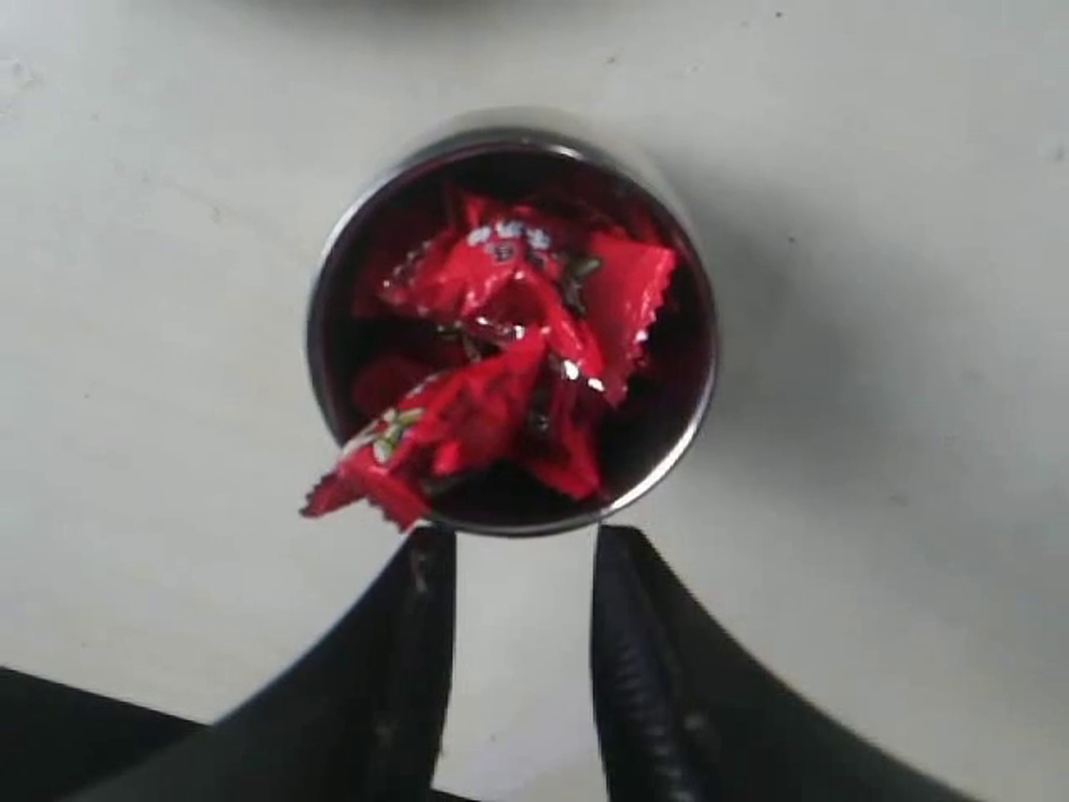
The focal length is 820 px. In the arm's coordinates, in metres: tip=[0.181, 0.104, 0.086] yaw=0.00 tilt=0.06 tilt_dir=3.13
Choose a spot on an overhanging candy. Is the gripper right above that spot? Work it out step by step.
Overhanging candy: pixel (376, 477)
Going straight down, the gripper lands at: (532, 534)
Error right in the image ≈ -0.022 m
Error up in the image ≈ 0.015 m
Image right, in the arm's axes = (cos(yaw), sin(yaw)) = (cos(0.00), sin(0.00)) = (1.000, 0.000)
Image up, in the arm's axes = (-sin(yaw), cos(yaw)) = (0.000, 1.000)
Move = error right · image right + error up · image up = -0.022 · (1.000, 0.000) + 0.015 · (0.000, 1.000) = (-0.022, 0.015) m
New position = tip + move = (0.181, 0.104) + (-0.022, 0.015) = (0.159, 0.119) m
Length of the move = √((-0.022)² + 0.015²) = 0.027 m
Lined up (within 0.02 m)? 0.027 ≥ 0.02, so no
